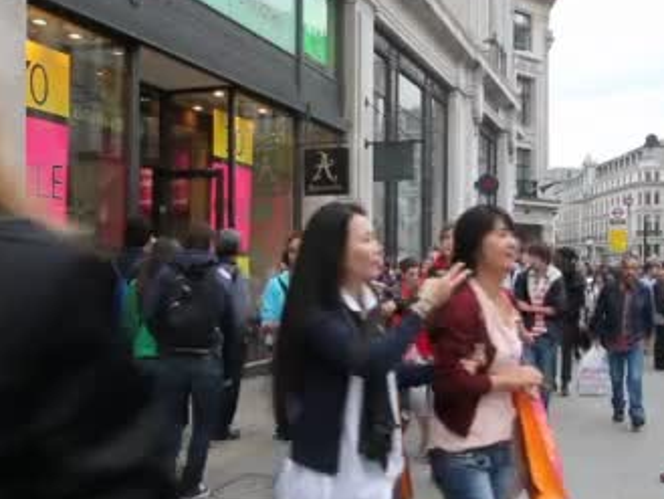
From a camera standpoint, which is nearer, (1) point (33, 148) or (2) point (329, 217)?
(2) point (329, 217)

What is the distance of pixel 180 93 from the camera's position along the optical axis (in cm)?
1171

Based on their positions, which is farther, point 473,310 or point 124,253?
point 124,253

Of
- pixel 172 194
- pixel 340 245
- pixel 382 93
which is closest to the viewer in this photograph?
pixel 340 245

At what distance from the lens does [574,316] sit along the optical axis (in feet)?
38.4

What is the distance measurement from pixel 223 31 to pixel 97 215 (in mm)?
3418

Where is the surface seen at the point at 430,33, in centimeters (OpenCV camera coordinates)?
(244, -531, 2155)

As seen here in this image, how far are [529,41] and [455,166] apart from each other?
886 inches

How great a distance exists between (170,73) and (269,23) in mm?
2403

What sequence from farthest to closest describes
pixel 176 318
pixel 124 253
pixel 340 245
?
1. pixel 124 253
2. pixel 176 318
3. pixel 340 245

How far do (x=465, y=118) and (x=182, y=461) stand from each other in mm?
19971

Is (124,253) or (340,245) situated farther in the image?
(124,253)

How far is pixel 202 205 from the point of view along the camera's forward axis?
467 inches

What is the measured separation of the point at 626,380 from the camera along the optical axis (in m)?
9.80

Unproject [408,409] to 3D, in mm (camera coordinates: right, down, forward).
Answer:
(636, 1322, 7124)

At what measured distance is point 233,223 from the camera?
12.2 meters

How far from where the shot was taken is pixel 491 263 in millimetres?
3604

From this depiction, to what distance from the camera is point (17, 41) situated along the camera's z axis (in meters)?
7.39

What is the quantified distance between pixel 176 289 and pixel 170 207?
18.9 ft

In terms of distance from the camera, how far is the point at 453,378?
3351mm

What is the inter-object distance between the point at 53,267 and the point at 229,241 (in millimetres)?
7088

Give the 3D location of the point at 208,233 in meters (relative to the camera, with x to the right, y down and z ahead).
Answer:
(-0.92, -0.12, 6.49)

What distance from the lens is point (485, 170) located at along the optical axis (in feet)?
107
